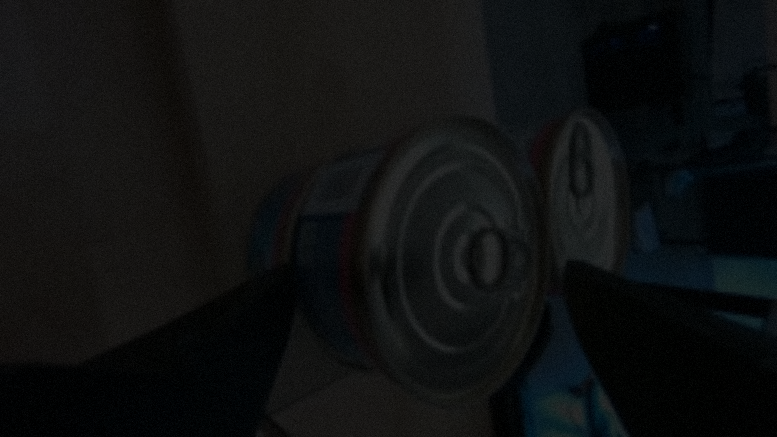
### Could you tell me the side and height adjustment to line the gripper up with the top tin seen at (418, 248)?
left by 0.1 inches, up by 0.4 inches

